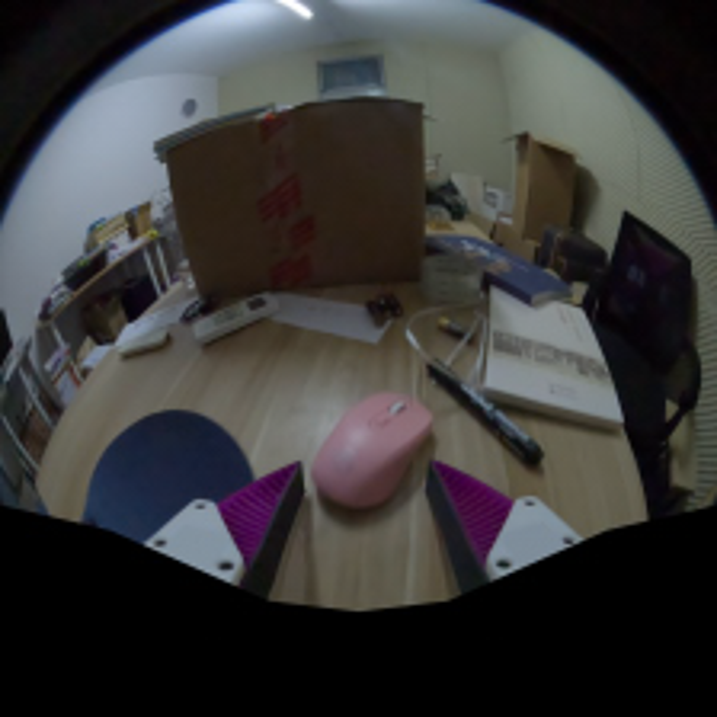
Prompt: Before the grasp: does the pink mouse fit within a 3.7 centimeters grip aperture? Answer in JSON.
Response: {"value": false}

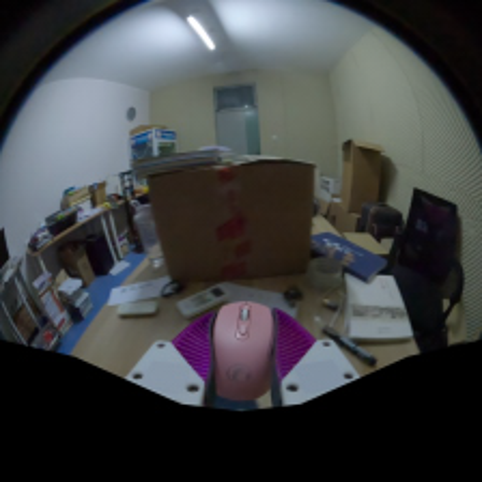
Prompt: Before the grasp: does the cardboard box at (250, 220) fit within a 70 centimeters grip aperture? Answer in JSON.
Response: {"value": true}

